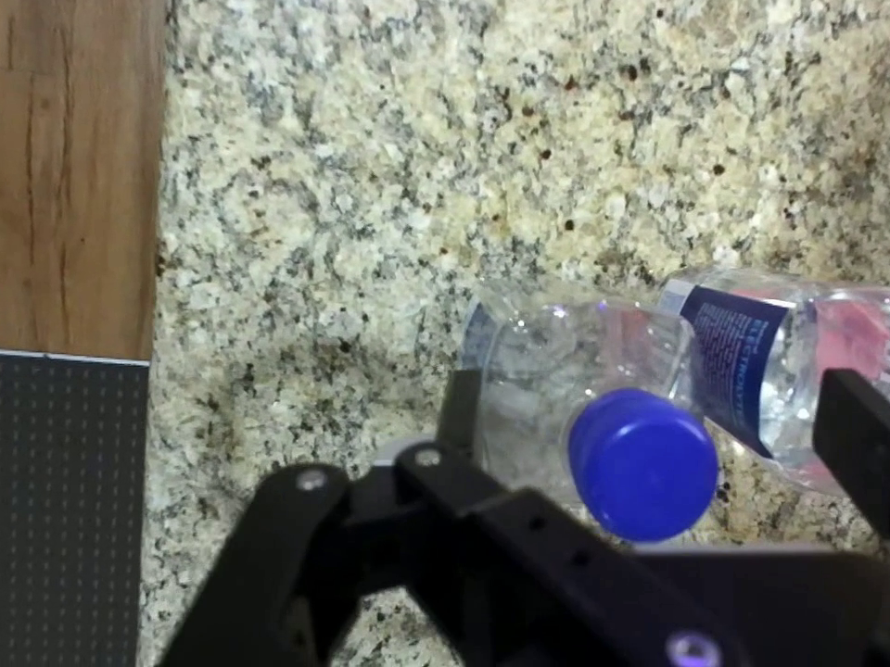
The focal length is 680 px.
Query: What does the blue cap @ (639, 441) measure across? Tell me briefly.
Result: The blue cap @ (639, 441) has a width of 3.0 centimeters.
